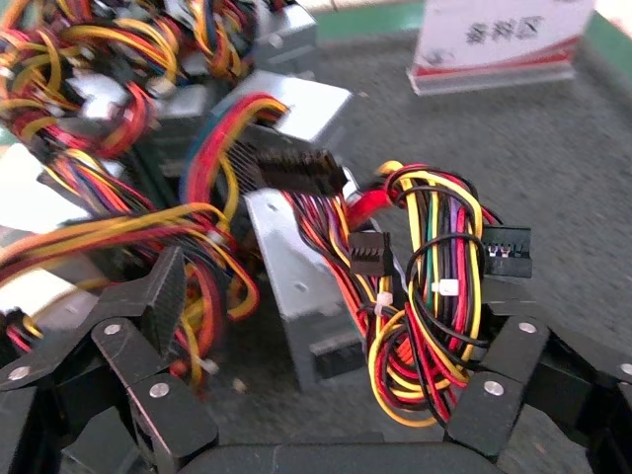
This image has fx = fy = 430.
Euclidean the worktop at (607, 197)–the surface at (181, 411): 482 millimetres.
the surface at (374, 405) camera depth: 315 millimetres.
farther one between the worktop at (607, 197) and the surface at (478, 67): The surface at (478, 67).
